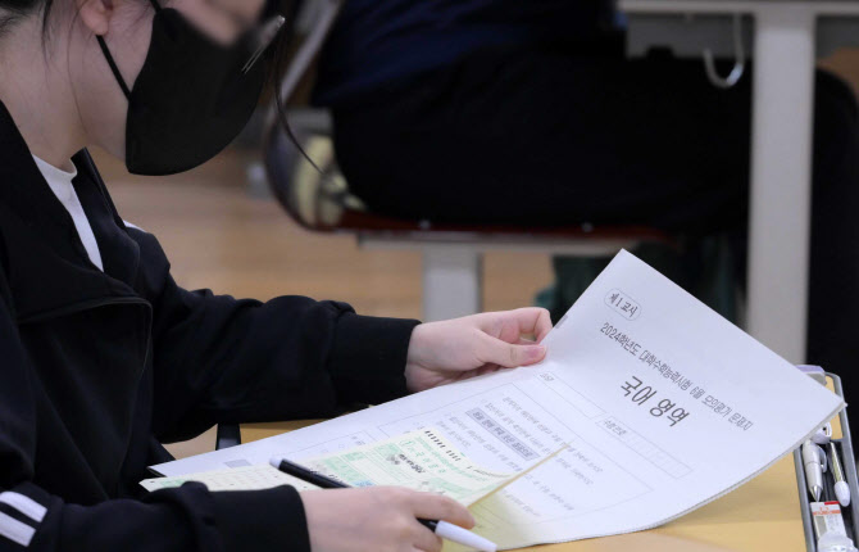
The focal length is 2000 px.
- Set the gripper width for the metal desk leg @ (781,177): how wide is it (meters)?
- 0.07 meters
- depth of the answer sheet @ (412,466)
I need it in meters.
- 1.52 meters
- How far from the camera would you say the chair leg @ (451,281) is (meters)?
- 2.65 meters
